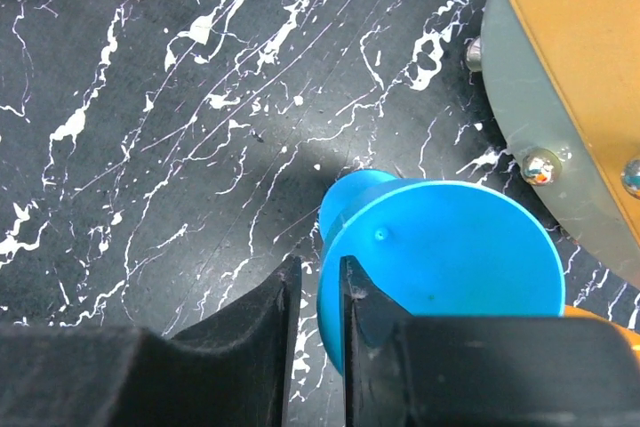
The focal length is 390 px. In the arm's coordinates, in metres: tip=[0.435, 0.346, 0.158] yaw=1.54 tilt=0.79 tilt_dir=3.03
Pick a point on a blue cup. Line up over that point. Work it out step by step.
Blue cup: pixel (452, 248)
Spot straight below the gripper: (310, 226)
Offset right in the image ≈ 0.062 m
Offset up in the image ≈ 0.000 m
Image right, in the arm's axes = (cos(yaw), sin(yaw)) = (cos(1.54), sin(1.54)) = (0.031, 1.000)
Image up, in the arm's axes = (-sin(yaw), cos(yaw)) = (-1.000, 0.031)
Move = offset right × image right + offset up × image up = 0.062 × (0.031, 1.000) + 0.000 × (-1.000, 0.031) = (0.002, 0.062) m
New position = tip + move = (0.435, 0.346) + (0.002, 0.062) = (0.437, 0.408) m
Length of the move = √(0.002² + 0.062²) = 0.062 m
Lined up before moving (within 0.02 m)? 0.062 ≥ 0.02, so no
